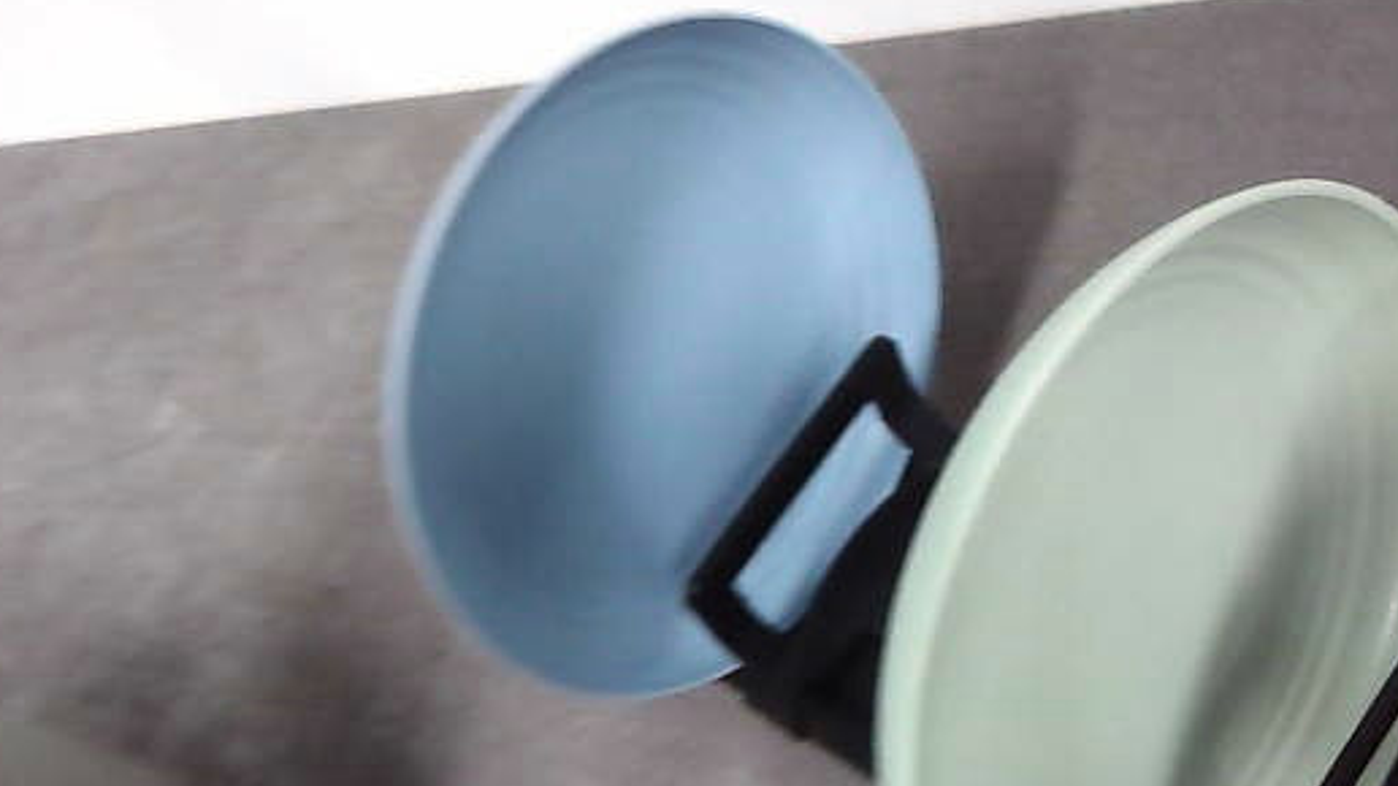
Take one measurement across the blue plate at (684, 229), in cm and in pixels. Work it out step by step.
Real size ≈ 19.1 cm
Edge pixels: (461, 617), (836, 53)
Apparent size = √((836 − 461)² + (617 − 53)²) = 677 px
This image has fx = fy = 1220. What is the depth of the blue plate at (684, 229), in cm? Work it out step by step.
Distance from the camera = focal length × real size / apparent size = 1220 × 19.1 / 677 = 34.4 cm
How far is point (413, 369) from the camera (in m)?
0.31
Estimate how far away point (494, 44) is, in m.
0.62
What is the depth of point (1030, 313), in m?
0.46
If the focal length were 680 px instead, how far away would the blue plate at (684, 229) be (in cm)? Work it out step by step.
Distance from the camera = focal length × real size / apparent size = 680 × 19.1 / 677 = 19.2 cm
